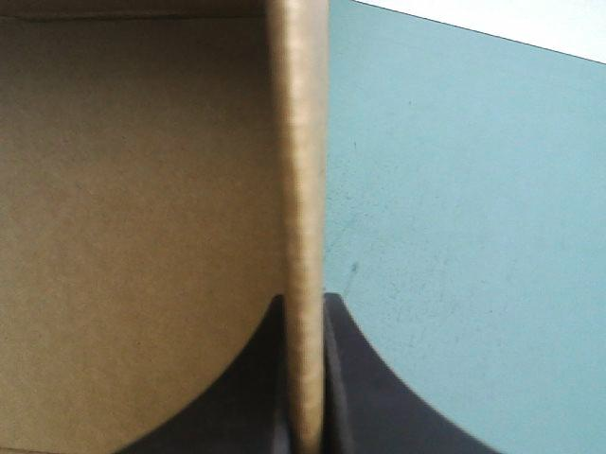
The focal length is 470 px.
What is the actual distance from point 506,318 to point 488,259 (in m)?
0.058

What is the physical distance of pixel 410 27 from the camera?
0.606m

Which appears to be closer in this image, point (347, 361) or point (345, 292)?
point (347, 361)

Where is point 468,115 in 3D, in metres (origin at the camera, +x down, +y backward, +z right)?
(-0.104, -0.545, 0.193)

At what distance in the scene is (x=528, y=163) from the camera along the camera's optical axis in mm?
518

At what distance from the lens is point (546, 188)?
50.5cm

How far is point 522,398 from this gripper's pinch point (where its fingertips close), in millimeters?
374

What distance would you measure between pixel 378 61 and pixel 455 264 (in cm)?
27.0

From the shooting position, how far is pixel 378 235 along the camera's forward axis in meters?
0.478

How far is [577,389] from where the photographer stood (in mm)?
417

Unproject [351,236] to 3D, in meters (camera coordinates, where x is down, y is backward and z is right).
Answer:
(0.032, -0.477, 0.051)

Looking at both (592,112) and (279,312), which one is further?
(592,112)

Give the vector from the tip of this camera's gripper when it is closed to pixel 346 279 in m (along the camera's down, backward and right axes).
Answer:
(0.041, -0.335, 0.042)

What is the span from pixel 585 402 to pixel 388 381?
0.429 m

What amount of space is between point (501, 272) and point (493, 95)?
0.731ft

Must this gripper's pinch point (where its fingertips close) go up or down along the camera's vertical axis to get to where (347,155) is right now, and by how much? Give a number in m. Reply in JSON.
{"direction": "up", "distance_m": 0.087}

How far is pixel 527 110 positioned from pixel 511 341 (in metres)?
0.273

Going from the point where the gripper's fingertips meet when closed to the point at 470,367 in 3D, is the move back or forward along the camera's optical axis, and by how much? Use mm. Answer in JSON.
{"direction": "forward", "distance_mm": 301}

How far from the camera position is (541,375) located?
0.422 meters

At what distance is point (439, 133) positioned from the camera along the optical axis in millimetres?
534

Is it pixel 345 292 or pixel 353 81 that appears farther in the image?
pixel 353 81

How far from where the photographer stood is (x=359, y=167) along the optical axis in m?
0.512

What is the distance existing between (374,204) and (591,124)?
0.276m

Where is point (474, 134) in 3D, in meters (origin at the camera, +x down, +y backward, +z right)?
(-0.080, -0.534, 0.197)

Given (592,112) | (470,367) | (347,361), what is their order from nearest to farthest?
(347,361), (470,367), (592,112)

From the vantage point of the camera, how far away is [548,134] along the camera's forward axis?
536 mm

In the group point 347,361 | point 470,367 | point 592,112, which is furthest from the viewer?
point 592,112
